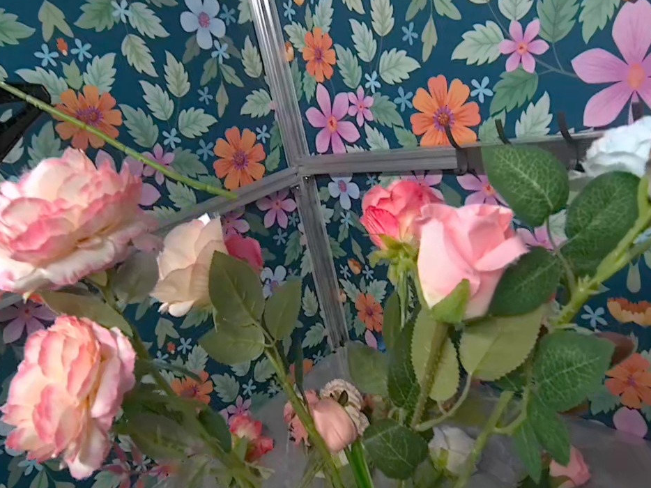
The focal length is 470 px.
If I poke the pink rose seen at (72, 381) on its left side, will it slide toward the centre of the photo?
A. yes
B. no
A. yes
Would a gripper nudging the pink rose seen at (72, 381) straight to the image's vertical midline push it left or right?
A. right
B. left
A. right
